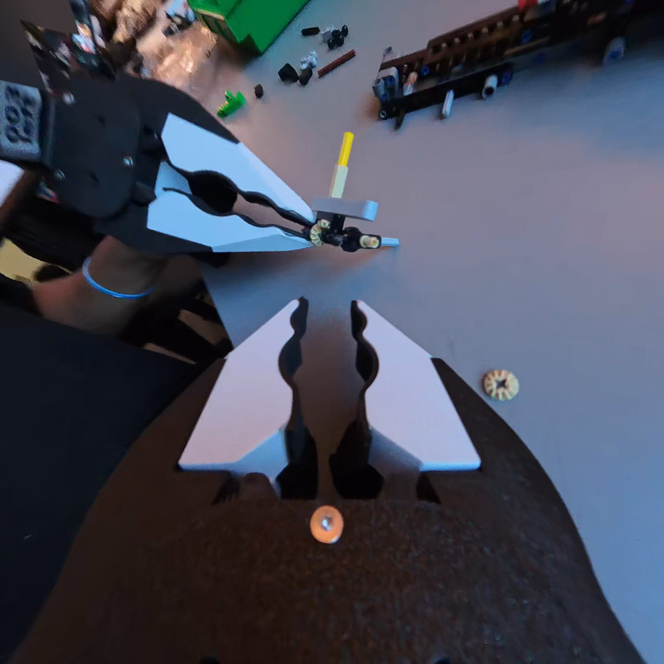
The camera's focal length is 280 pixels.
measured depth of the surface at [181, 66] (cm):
46
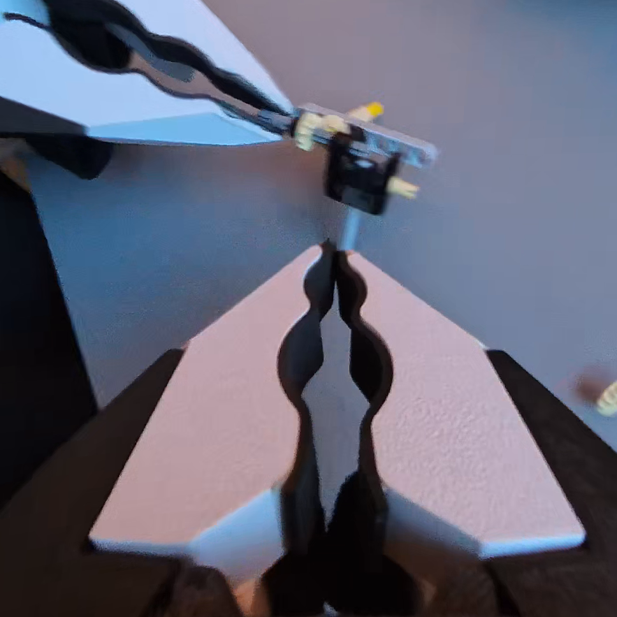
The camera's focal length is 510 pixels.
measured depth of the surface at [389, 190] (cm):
17
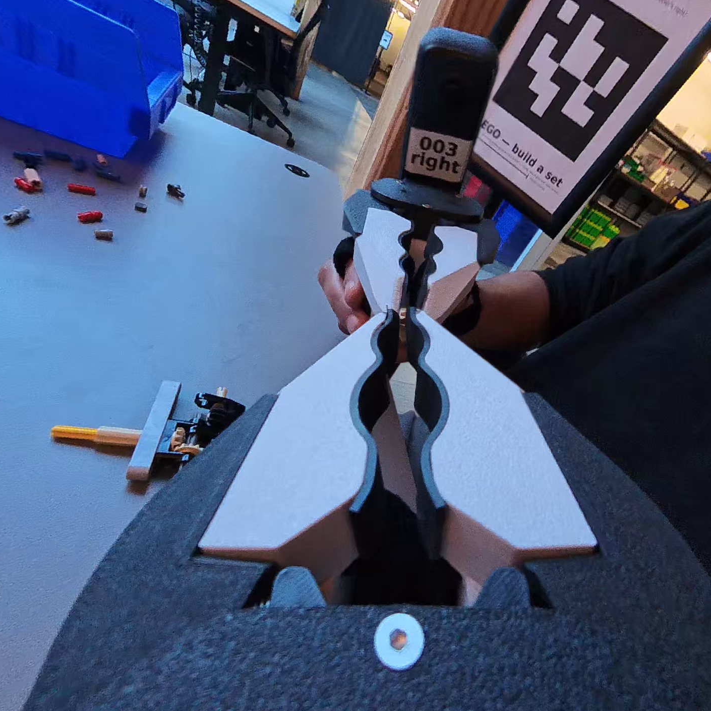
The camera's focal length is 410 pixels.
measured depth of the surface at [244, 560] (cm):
7
